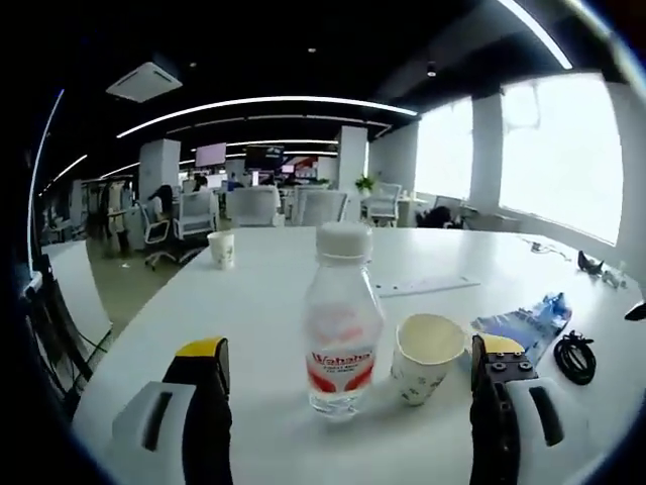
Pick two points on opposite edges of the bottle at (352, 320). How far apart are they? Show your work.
True size ≈ 4.6 cm
Edge pixels: (304, 320), (383, 320)
Size in pixels = 383 − 304 = 79 px
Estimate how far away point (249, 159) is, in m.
2.726
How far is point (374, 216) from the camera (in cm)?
320.0
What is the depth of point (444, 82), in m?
2.492
